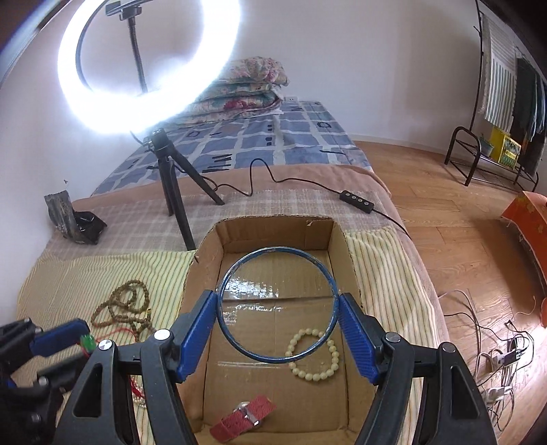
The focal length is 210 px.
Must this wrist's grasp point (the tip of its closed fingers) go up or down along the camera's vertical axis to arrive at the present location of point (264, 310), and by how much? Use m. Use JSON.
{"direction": "down", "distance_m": 0.052}

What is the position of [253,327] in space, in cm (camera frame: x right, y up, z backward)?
(-2.5, -10.4, -23.1)

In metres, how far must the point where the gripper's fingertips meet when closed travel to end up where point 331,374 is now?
0.128

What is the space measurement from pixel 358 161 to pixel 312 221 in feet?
1.263

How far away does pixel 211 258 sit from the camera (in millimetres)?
265

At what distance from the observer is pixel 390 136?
4.566 ft

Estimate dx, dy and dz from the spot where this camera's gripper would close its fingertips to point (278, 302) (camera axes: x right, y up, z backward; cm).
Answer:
(0.3, -4.3, -12.1)

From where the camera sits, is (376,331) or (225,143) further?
(225,143)

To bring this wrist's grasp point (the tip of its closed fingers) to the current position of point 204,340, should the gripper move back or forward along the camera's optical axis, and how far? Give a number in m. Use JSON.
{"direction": "back", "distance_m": 0.040}

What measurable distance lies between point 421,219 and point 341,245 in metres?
0.839

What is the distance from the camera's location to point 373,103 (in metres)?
1.220

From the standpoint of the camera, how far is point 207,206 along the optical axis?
0.410 metres

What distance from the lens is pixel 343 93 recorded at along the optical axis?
1.197 m

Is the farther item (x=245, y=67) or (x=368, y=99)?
(x=368, y=99)

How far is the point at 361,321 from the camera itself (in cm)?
8.7

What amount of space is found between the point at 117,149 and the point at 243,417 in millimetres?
1083

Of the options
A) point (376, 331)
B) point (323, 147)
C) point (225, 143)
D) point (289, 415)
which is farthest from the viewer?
point (225, 143)

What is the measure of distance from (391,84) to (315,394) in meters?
1.786

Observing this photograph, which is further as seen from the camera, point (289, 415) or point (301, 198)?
point (301, 198)

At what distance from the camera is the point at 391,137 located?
139.5 cm

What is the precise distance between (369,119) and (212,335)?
1704mm

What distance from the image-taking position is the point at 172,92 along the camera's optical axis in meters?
0.189

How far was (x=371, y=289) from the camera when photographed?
0.254 meters

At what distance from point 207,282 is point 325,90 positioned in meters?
1.518

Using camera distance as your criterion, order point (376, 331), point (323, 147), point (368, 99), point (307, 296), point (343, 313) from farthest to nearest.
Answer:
point (368, 99) → point (323, 147) → point (307, 296) → point (343, 313) → point (376, 331)

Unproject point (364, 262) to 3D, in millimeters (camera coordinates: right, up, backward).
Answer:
(128, -35, -281)

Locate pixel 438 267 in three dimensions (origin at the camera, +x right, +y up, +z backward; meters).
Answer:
(0.636, -0.114, -0.633)
